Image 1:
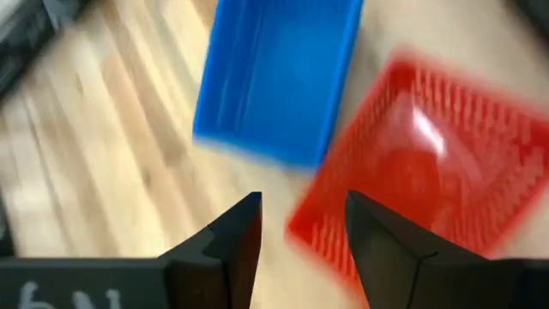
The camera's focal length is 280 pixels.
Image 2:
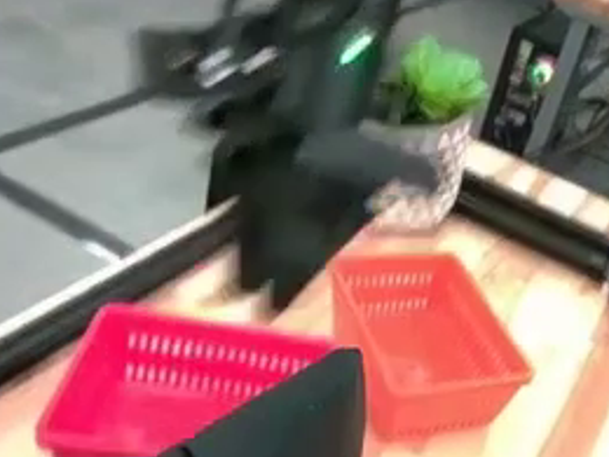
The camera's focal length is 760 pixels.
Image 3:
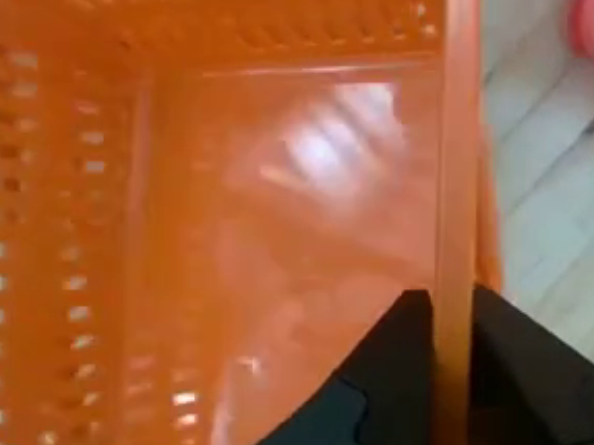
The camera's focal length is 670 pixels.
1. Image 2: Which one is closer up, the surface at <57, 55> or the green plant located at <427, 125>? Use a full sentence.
Between the green plant located at <427, 125> and the surface at <57, 55>, the nearer to the camera turns out to be the green plant located at <427, 125>.
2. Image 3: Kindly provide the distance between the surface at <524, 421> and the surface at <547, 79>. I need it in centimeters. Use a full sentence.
The straight-line distance between the surface at <524, 421> and the surface at <547, 79> is 17.7 centimeters.
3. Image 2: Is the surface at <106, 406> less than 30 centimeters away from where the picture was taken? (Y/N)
N
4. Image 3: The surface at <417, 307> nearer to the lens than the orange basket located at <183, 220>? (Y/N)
Y
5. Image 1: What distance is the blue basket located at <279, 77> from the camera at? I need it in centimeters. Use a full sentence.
From the look of it, the blue basket located at <279, 77> is 28.7 centimeters from the camera.
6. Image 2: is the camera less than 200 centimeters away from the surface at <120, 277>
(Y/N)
Y
